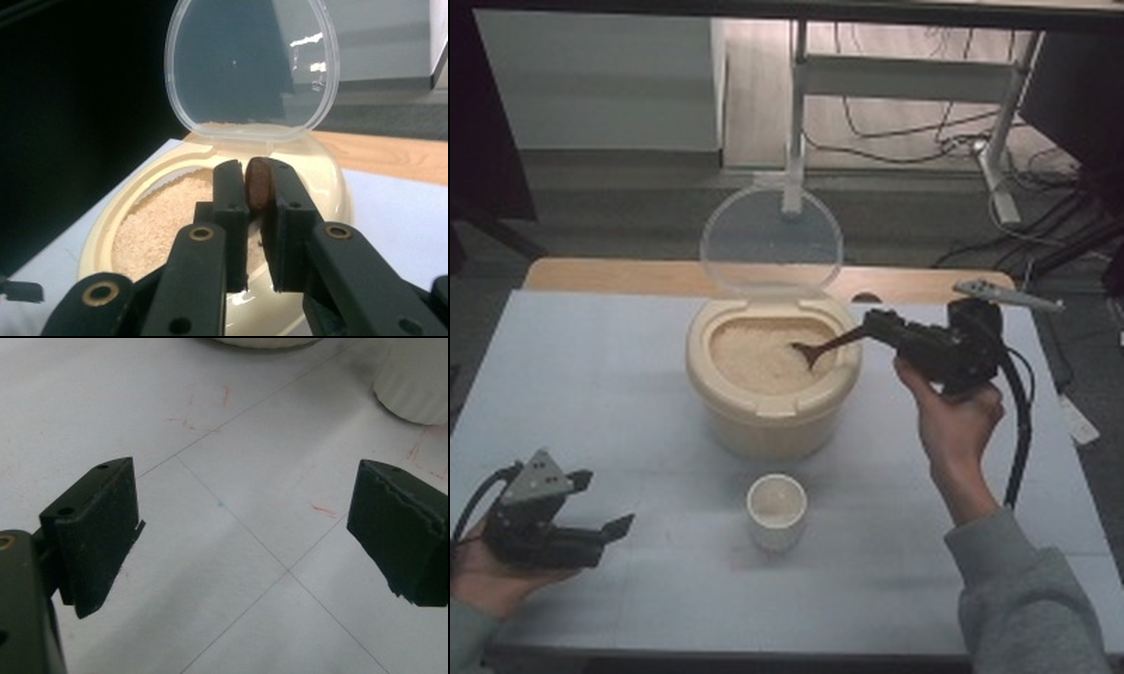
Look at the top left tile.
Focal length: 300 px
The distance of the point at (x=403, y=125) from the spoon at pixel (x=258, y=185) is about 1.571 meters.
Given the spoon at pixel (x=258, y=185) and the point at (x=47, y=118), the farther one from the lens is the point at (x=47, y=118).
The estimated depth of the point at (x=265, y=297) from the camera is 0.144 meters.
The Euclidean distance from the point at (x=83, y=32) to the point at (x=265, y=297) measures 1.225 meters.
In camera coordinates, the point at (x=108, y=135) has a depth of 1.220 meters.
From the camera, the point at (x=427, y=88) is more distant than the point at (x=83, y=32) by 0.437 meters.
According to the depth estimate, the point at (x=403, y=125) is 1.415 meters from the camera.
